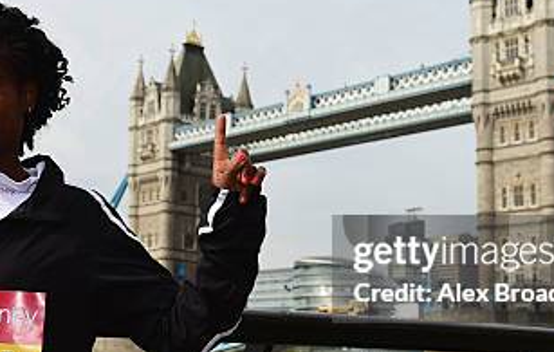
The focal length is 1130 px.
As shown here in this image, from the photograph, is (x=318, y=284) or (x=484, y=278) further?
(x=318, y=284)

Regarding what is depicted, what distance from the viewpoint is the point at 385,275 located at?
102 ft

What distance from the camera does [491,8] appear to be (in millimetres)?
34306

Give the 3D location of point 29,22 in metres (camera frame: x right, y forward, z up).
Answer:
(-0.29, 1.34, 0.18)

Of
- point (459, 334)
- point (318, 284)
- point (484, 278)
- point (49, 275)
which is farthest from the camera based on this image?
point (318, 284)

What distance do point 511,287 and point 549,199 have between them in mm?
3318

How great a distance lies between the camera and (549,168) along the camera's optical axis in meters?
31.3

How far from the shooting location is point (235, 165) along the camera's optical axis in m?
1.18

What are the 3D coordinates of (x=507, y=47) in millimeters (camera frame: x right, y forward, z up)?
(6759, 33438, 3756)

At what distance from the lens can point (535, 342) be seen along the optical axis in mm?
2087

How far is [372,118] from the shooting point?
124 feet

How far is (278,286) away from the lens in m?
40.0

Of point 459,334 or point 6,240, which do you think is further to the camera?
point 459,334

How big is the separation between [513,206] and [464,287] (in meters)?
3.74

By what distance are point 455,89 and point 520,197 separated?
4368 mm

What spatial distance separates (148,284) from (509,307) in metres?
28.4

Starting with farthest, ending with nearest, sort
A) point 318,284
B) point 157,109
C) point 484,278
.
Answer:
point 157,109
point 318,284
point 484,278

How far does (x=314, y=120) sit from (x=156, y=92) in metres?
12.5

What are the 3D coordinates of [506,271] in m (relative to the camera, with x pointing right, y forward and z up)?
(5.98, 29.94, -2.49)

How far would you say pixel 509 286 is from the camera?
29.3 metres

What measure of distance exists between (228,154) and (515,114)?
32331mm

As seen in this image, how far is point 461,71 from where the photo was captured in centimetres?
3484

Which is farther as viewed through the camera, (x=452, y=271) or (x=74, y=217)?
(x=452, y=271)
